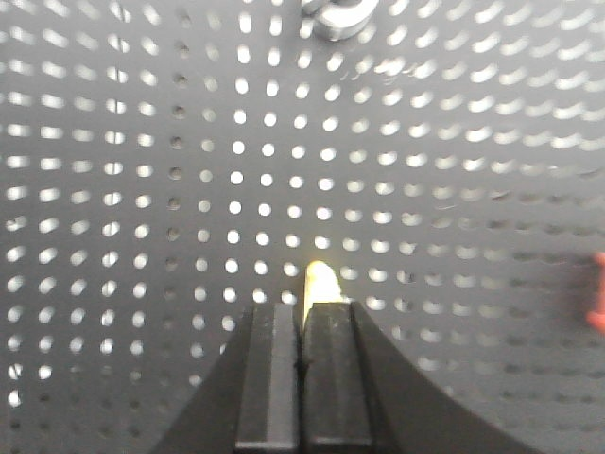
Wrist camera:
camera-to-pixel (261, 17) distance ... 236 mm.
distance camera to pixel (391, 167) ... 250 mm.
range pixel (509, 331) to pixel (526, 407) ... 47 mm.
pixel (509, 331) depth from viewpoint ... 264 mm.
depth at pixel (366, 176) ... 250 mm.
